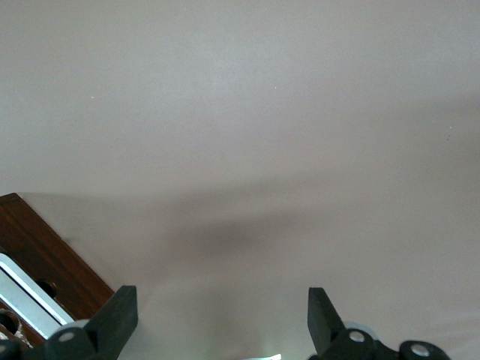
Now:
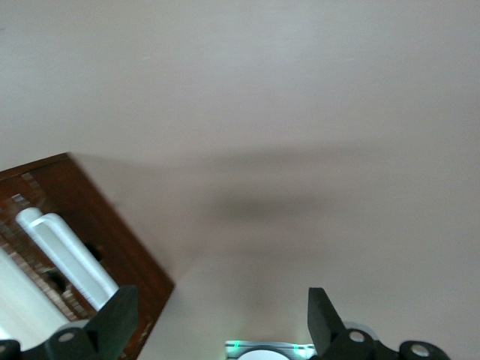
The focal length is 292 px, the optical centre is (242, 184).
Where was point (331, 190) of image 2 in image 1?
[275, 202]
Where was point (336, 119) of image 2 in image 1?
[269, 138]
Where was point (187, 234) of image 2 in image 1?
[145, 261]
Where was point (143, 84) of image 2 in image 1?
[90, 121]
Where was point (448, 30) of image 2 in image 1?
[345, 61]
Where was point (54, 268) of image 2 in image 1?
[4, 309]
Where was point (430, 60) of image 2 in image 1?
[337, 84]
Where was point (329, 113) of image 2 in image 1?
[263, 134]
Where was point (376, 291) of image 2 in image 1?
[329, 291]
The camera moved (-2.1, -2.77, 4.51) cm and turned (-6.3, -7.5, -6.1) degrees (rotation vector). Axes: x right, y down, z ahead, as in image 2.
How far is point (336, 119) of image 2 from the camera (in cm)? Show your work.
In image 1: (269, 138)
Lens distortion: small
Without the rotation = (269, 138) rotated by (6.3, 7.5, 6.1) degrees = (316, 108)
Disparity in x = 316 − 336 = -20 px
Pixels from centre = 316 − 242 = 74 px
Depth = (focal length × move right − pixels from centre × move ahead) ÷ disparity = (292 × (-2.1) − 74 × 4.51) ÷ (-20) = (-613.2 − 333.74) ÷ (-20) = -946.94 ÷ (-20) = 47.3 cm
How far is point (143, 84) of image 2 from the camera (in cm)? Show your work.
In image 1: (90, 121)
Lens distortion: small
Without the rotation = (90, 121) rotated by (6.3, 7.5, 6.1) degrees = (141, 77)
Disparity in y = 77 − 84 = -7 px, too small to triangulate
Depth ≈ 49.2 cm
